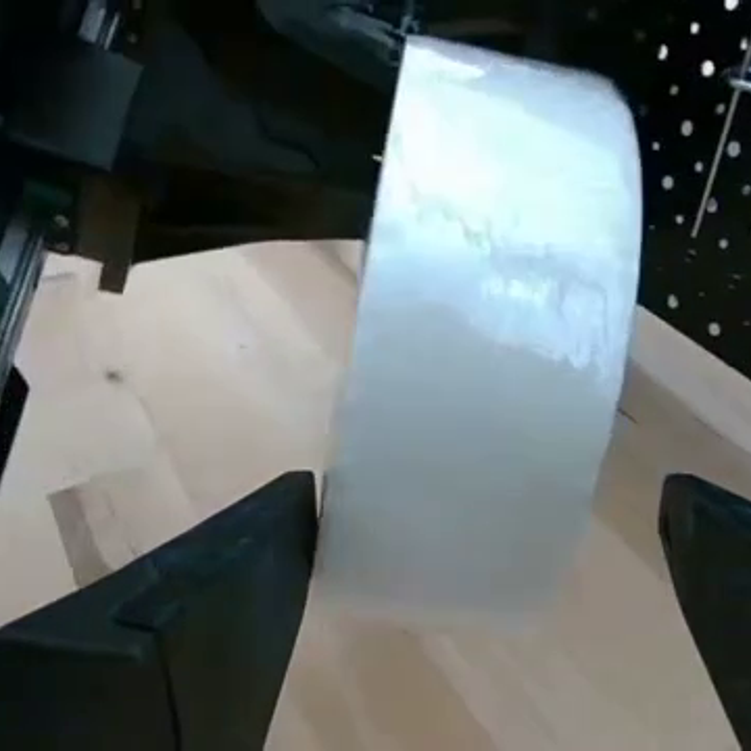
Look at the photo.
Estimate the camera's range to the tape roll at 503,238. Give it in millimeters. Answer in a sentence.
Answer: The tape roll at 503,238 has a depth from the camera of 89 millimeters.
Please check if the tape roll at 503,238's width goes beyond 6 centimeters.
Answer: no
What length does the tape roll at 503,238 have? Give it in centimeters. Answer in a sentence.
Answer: A ruler laid along the tape roll at 503,238 would read about 8.7 centimeters.
